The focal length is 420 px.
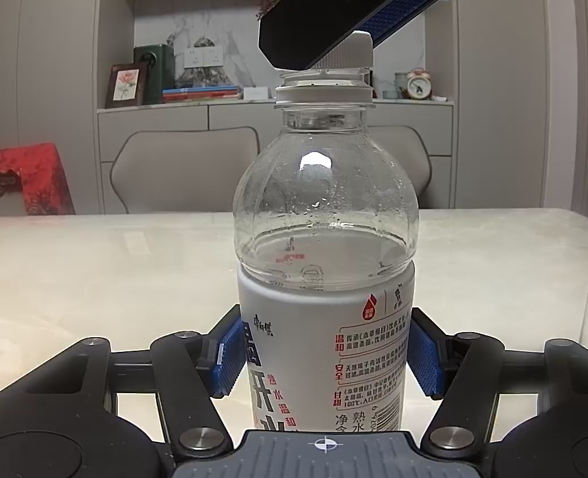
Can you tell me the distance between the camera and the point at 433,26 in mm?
1448

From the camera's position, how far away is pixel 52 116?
4.396 ft

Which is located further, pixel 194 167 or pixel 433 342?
pixel 194 167

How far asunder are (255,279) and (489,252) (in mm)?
436

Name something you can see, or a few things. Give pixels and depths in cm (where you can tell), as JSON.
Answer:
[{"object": "pale marble table", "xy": [43, 297], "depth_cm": 37.4}, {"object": "clear water bottle", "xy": [324, 274]}]

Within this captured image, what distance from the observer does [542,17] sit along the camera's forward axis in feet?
3.96

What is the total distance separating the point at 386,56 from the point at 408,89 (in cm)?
28.9

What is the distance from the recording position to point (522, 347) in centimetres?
27.1

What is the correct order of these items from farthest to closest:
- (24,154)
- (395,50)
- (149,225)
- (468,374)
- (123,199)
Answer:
(395,50) → (123,199) → (24,154) → (149,225) → (468,374)

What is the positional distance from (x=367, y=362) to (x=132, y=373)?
0.07 m

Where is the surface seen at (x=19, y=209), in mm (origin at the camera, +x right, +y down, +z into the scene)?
(-775, -70, 1008)

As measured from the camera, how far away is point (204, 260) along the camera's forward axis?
1.581 feet

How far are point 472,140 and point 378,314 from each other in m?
1.42

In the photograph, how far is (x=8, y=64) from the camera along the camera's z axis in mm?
1277

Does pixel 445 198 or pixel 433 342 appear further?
pixel 445 198

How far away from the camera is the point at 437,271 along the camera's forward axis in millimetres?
428

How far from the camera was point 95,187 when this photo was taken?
1.41 meters

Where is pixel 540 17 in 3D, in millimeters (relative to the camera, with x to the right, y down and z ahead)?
(896, -811, 1210)
